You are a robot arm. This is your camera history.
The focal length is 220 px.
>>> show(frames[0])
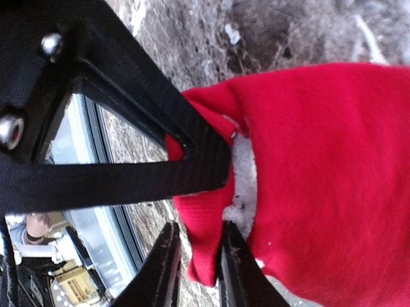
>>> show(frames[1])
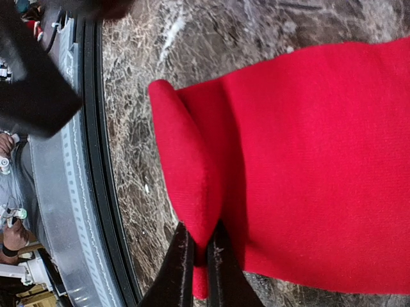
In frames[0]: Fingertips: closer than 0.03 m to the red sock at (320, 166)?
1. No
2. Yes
1
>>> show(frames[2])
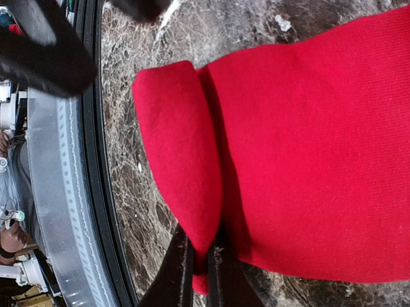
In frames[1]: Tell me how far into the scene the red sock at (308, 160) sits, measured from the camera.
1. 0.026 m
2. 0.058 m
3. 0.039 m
2
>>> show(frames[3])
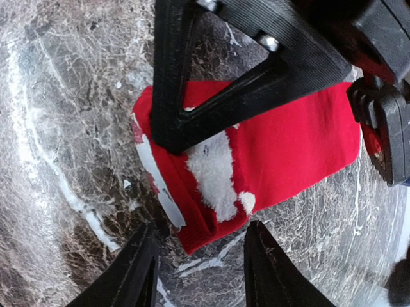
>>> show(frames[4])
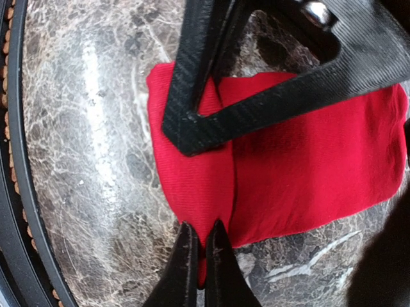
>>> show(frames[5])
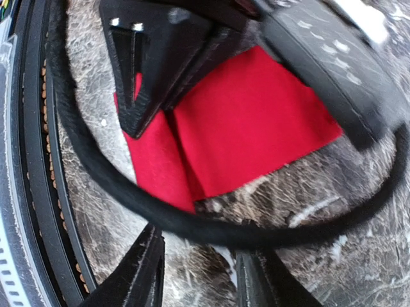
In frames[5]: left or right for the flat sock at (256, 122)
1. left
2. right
2
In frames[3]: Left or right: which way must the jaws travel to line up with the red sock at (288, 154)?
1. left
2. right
2
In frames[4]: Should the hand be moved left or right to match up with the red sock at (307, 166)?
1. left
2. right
2
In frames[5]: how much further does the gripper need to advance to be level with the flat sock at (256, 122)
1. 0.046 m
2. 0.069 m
2
